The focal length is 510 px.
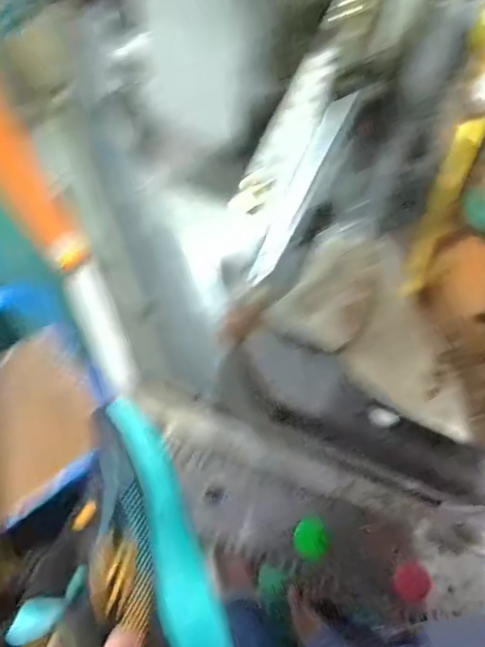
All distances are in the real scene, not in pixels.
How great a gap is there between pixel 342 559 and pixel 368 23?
604 mm

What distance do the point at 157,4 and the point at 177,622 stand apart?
69.2 centimetres

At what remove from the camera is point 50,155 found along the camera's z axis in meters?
0.828

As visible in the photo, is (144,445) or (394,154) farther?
(394,154)

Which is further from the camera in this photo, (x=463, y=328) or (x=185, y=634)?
(x=463, y=328)

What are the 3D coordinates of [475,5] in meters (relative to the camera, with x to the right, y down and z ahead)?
(0.272, -0.371, 0.599)

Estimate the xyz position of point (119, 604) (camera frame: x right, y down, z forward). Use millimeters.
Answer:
(-77, 176, 323)

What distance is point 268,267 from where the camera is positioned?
460 millimetres

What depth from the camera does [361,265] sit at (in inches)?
18.54

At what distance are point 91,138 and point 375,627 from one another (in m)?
0.781

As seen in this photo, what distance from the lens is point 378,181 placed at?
0.551m

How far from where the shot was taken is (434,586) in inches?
22.28

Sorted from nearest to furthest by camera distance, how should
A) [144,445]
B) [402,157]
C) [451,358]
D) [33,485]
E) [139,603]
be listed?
[139,603] → [144,445] → [451,358] → [402,157] → [33,485]

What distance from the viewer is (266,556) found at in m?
0.632

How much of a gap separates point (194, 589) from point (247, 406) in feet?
1.095

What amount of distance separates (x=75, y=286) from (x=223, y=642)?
1.581 feet

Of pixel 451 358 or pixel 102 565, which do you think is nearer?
pixel 102 565

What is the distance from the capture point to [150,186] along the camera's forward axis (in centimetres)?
83.2

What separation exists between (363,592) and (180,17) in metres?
0.748

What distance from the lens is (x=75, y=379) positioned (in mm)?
958

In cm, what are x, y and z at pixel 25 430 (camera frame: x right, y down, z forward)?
(-40.1, 19.7, 94.7)

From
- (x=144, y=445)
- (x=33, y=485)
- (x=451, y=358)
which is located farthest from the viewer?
(x=33, y=485)

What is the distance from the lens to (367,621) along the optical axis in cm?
58.8
